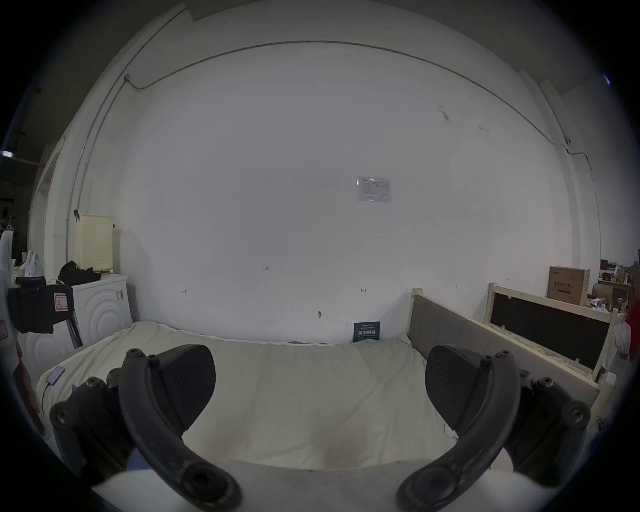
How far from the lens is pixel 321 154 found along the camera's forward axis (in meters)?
1.111

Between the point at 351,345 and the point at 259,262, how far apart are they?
752mm

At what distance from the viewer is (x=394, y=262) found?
115.1cm

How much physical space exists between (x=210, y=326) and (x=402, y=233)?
4.727 ft

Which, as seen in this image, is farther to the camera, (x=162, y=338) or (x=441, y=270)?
(x=441, y=270)

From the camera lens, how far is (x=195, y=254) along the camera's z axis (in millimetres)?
1110

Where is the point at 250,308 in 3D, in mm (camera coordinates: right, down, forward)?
(-439, 333, 1129)

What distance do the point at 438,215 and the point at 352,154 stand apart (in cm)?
73.2

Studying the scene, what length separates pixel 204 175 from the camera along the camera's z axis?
1.080m

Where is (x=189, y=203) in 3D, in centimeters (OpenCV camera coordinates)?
(-90.5, -36.7, 108.9)

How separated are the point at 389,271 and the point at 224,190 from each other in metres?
1.188

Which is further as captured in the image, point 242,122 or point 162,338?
point 242,122

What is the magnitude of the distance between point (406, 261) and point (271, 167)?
3.478 feet

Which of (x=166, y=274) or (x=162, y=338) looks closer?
(x=162, y=338)

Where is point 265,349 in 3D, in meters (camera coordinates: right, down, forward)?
(-0.314, 0.536, 0.978)

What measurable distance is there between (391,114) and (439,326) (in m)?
1.458

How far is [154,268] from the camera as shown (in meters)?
1.110

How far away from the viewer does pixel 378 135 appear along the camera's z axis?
111.9 centimetres

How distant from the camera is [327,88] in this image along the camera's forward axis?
3.553 ft

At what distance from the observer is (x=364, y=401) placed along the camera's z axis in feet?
1.854

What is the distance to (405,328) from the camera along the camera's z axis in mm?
1147
